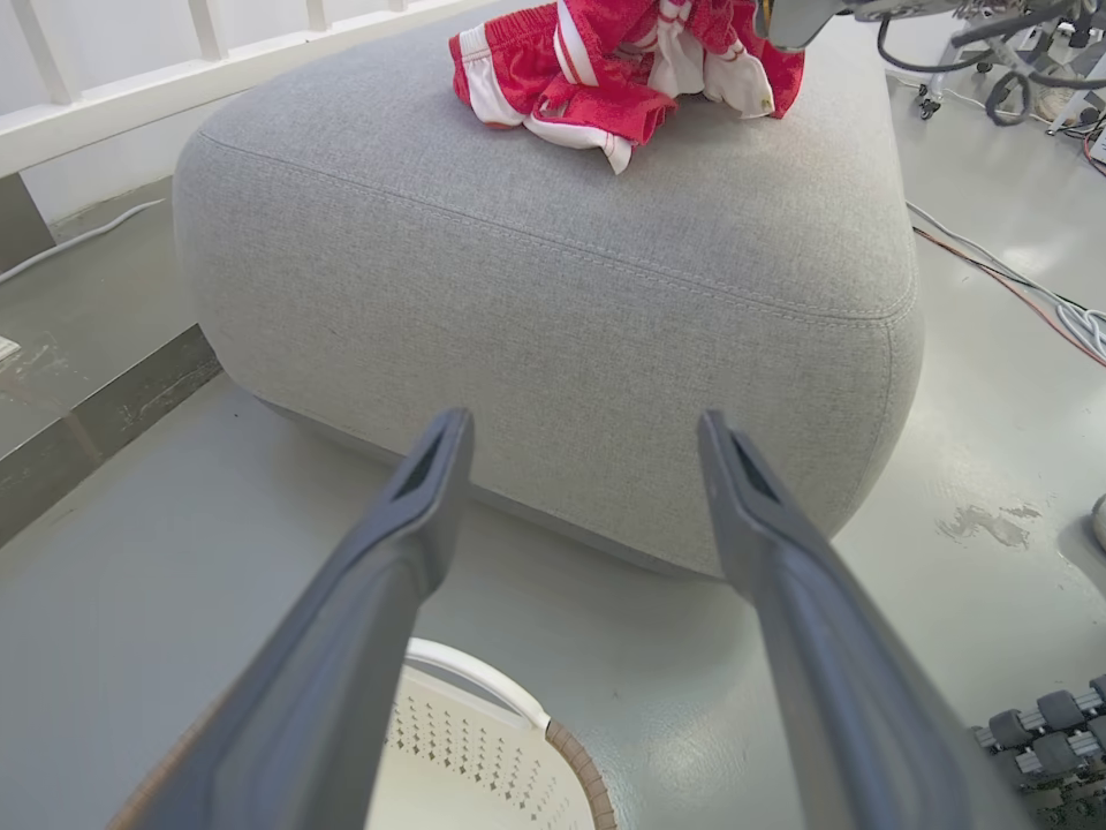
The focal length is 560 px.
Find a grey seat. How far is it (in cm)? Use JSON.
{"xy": [430, 261], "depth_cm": 32.9}
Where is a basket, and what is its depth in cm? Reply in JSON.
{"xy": [486, 768], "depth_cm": 36.1}
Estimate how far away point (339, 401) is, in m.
0.424
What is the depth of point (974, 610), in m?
0.528
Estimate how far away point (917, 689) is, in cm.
5.7
